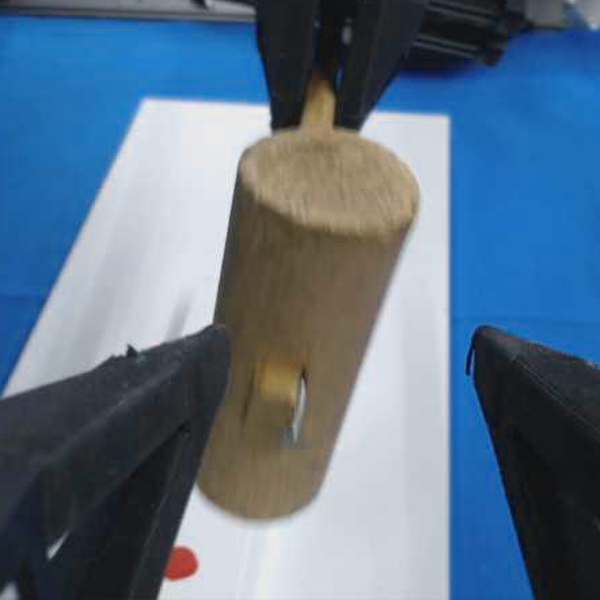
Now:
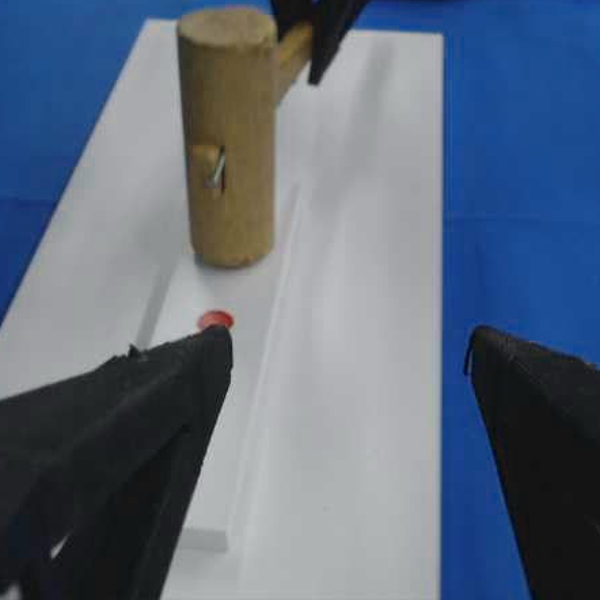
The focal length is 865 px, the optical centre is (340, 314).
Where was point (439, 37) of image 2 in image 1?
[445, 120]
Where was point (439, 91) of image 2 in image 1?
[445, 175]
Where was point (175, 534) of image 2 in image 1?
on the gripper
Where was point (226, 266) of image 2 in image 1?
hidden
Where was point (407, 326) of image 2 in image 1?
[415, 435]
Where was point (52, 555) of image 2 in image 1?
on the gripper
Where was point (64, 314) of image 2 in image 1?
hidden
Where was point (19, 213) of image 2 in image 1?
[9, 310]
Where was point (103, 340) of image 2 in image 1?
hidden
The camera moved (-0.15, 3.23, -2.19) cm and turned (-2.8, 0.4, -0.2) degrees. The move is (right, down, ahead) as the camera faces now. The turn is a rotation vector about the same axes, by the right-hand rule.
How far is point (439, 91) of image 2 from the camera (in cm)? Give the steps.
Match in image 1: (445, 175)
Lens distortion: small
With the camera's turn undone = (445, 175) rotated by (2.8, -0.4, 0.2) degrees = (440, 132)
Parallax in y = 132 - 91 = 41 px
Pixels from centre = 132 - 314 = -182 px
Depth = (focal length × move down - pixels from centre × move ahead) / parallax = (865 × 3.23 - (-182) × (-2.19)) / 41 = (2793.95 - 398.58) / 41 = 2395.37 / 41 = 58.4 cm
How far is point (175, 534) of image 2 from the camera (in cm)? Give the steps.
Match in image 1: it moves with the camera, so can't triangulate
Depth ≈ 13.7 cm
